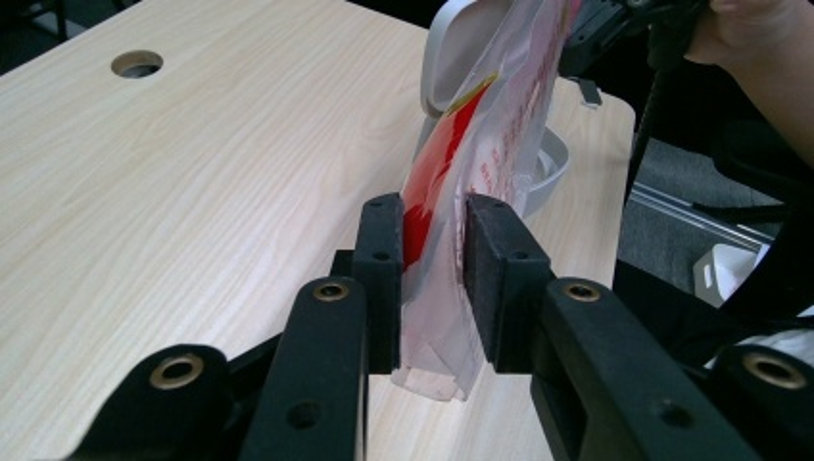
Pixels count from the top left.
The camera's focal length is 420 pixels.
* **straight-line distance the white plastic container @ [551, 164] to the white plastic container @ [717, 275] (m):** 1.011
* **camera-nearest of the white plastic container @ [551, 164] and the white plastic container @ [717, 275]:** white plastic container @ [551, 164]
